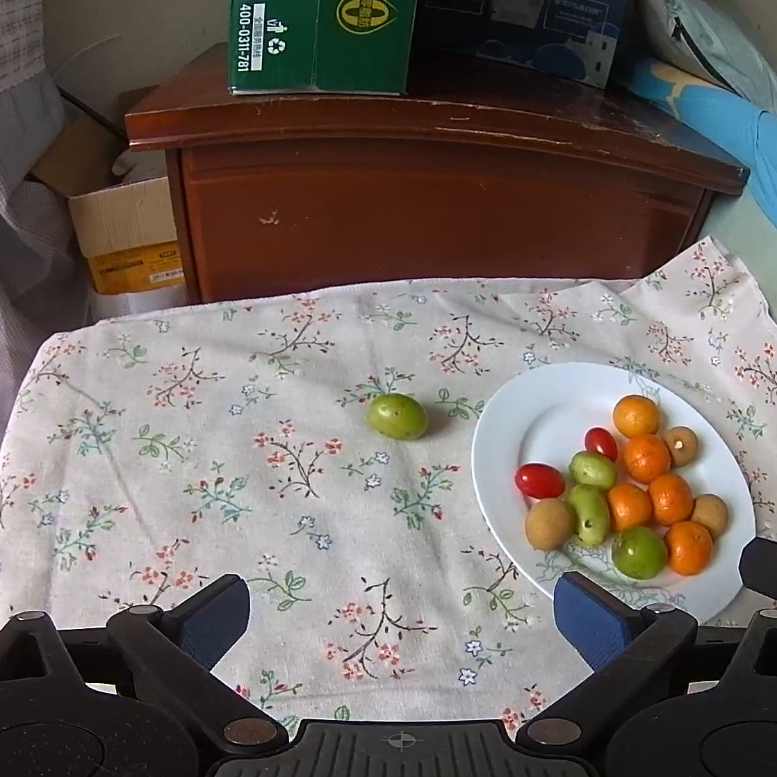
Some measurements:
The side of the image the plate @ 539,418 must move toward to reach the floral cloth @ 176,450 is the left.
The horizontal direction the green fruit @ 396,415 must move in the image to reach the plate @ 539,418 is right.
In the frame, the floral cloth @ 176,450 relative to the cardboard box @ 315,33 is on the left.
Vertical direction of the floral cloth @ 176,450 from the cardboard box @ 315,33 in the frame: down
the depth move for the plate @ 539,418 to reach the cardboard box @ 315,33, relative to the camera, is closer
The cardboard box @ 315,33 is the target; the vertical direction the plate @ 539,418 needs to travel in the image is up.
